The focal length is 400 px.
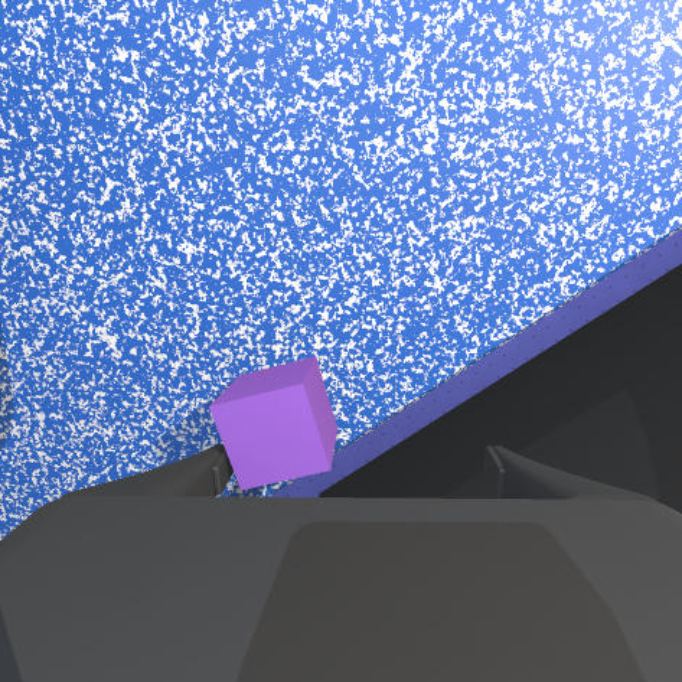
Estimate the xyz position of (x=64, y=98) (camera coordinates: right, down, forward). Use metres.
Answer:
(-0.090, -0.079, 0.138)

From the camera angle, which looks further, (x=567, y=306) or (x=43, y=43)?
(x=567, y=306)

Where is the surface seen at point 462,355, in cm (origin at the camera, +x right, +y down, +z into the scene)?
(4.6, 0.6, 14.9)

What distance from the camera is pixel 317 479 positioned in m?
0.933

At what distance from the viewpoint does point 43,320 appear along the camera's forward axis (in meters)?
0.157

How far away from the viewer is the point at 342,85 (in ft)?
0.430

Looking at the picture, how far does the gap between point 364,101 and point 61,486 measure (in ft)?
0.636

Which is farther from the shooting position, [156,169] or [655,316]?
[655,316]

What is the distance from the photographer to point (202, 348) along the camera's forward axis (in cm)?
15.5

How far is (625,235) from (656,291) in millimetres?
788

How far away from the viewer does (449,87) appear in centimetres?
12.9

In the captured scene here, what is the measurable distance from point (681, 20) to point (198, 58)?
0.149m

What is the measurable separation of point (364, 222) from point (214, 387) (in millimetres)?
85

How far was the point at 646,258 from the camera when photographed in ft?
2.522

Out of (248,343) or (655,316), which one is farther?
(655,316)

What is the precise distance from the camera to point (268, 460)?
13.0cm

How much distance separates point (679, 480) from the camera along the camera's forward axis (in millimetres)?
406
